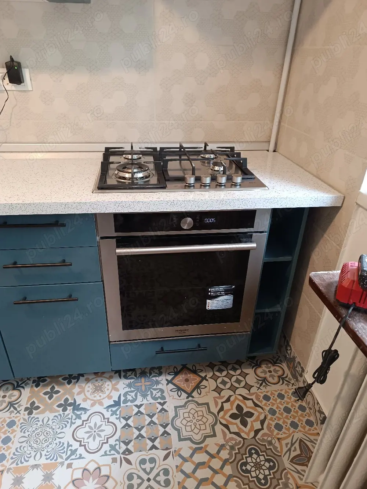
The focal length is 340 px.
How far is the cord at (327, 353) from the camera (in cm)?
82.9
